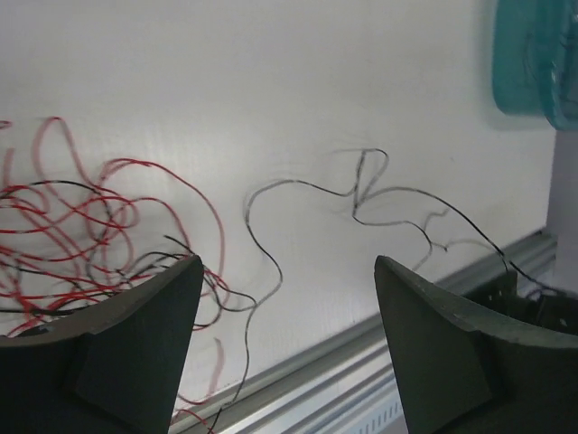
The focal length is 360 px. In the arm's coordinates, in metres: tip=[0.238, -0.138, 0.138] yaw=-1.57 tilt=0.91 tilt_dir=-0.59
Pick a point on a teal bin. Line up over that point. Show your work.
Teal bin: pixel (535, 71)
Going straight down, the gripper lands at: (184, 222)
Gap right in the image ≈ 0.405 m
Gap up in the image ≈ 0.147 m
Image right, in the arm's axes = (cos(yaw), sin(yaw)) = (cos(-1.57), sin(-1.57)) = (0.001, -1.000)
Image up, in the arm's axes = (-sin(yaw), cos(yaw)) = (1.000, 0.001)
Move = gap right × image right + gap up × image up = 0.405 × (0.001, -1.000) + 0.147 × (1.000, 0.001) = (0.147, -0.405) m
New position = tip + move = (0.238, -0.138) + (0.147, -0.405) = (0.385, -0.543) m
Distance to move = √(0.147² + (-0.405)²) = 0.431 m
Lined up before the move (within 0.02 m)? 0.431 ≥ 0.02, so no
